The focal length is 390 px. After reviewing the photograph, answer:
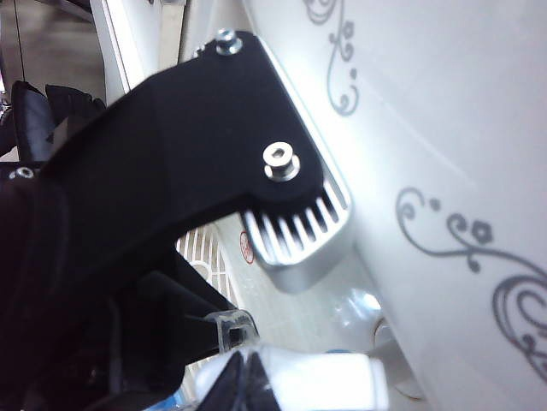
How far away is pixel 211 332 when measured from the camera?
5.64 inches

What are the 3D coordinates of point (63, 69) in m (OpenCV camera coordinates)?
(-0.592, -0.370, 1.076)

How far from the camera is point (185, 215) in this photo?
7.6cm

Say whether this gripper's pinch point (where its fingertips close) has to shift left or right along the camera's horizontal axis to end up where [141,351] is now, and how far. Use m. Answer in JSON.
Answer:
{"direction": "left", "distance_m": 0.029}

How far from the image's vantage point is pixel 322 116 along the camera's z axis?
0.115 m

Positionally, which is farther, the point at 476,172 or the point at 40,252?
the point at 40,252

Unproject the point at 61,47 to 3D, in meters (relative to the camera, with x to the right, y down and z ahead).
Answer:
(-0.617, -0.446, 1.111)

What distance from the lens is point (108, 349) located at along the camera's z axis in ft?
0.343

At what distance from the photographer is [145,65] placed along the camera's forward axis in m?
0.430

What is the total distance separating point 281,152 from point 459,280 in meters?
0.045

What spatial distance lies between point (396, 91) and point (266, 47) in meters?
0.035

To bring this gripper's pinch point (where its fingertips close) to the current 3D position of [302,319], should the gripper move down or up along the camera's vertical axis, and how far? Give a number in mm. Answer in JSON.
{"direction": "down", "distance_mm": 36}

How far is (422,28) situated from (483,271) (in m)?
0.050

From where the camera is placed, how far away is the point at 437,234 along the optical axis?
8.4 cm

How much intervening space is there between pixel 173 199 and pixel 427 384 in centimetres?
7.4

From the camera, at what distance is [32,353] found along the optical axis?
98 mm

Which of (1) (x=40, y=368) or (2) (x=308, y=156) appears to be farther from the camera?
(1) (x=40, y=368)

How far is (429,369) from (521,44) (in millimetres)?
72

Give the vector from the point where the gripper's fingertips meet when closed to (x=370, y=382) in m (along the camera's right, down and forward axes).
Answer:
(0.033, 0.009, 0.007)

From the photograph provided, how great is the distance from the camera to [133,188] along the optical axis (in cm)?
8.8

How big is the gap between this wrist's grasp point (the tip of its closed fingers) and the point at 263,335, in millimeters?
230

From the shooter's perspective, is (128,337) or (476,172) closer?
(476,172)

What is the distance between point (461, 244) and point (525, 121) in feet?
0.087

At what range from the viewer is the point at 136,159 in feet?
0.300

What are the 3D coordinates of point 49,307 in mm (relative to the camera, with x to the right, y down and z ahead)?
(-54, 24, 92)
